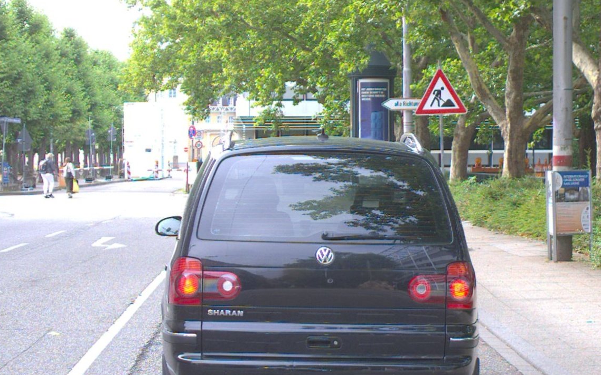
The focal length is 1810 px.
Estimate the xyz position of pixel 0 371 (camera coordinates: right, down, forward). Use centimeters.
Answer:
(-226, 137, 1360)

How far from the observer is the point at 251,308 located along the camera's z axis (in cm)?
911

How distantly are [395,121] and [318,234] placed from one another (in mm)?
51184

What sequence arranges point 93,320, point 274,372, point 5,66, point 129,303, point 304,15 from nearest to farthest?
point 274,372, point 93,320, point 129,303, point 304,15, point 5,66

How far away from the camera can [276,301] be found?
9095mm

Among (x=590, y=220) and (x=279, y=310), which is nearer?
(x=279, y=310)

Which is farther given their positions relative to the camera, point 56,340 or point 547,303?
point 547,303

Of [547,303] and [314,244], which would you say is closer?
[314,244]

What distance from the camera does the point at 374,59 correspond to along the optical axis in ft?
175

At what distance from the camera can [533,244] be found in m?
29.4

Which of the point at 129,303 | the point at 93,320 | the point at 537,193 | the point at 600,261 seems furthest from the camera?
the point at 537,193

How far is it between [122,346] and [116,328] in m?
1.52

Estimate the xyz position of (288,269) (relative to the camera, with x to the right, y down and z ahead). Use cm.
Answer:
(-6, 41, 909)

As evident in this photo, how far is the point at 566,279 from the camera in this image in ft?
72.8

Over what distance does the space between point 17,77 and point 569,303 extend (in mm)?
61815

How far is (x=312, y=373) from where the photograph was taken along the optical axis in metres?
9.03

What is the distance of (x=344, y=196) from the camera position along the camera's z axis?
30.0ft

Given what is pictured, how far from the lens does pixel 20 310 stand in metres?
18.4

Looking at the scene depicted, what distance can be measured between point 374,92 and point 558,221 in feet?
99.9

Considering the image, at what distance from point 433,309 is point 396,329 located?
23 centimetres

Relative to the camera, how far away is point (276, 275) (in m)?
9.08

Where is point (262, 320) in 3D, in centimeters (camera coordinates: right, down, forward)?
(-19, 67, 911)

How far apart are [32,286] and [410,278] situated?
511 inches
